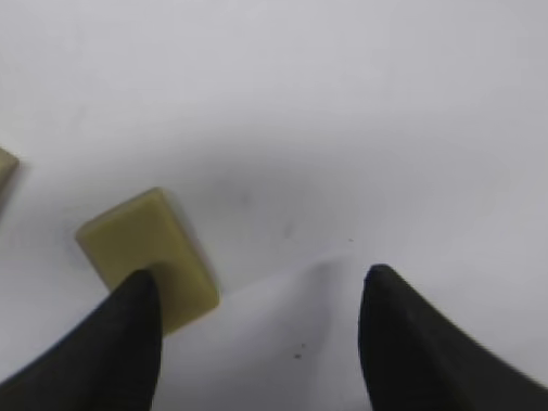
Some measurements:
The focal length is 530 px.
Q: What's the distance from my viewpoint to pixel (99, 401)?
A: ~7.8 centimeters
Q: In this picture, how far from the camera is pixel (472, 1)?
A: ~12.8 centimeters
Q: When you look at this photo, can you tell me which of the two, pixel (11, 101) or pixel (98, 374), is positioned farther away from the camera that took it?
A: Pixel (11, 101)
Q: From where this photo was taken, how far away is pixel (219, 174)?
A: ~12.9 centimeters
